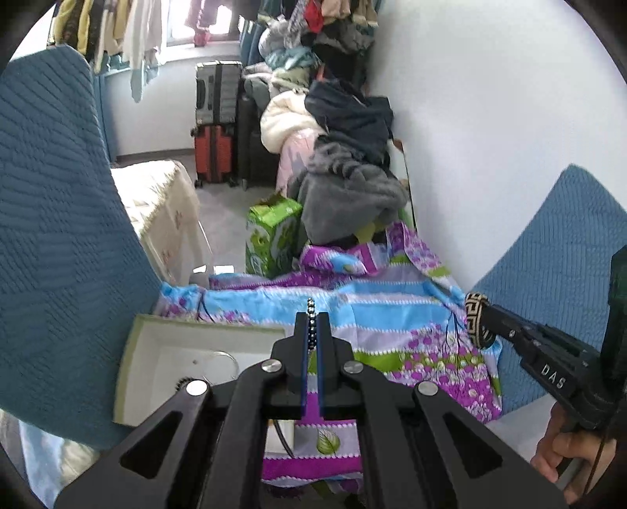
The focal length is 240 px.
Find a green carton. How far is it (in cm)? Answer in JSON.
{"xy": [273, 223], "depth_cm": 76.7}
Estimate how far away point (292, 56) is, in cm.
98.3
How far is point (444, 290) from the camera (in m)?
0.580
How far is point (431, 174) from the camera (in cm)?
77.1
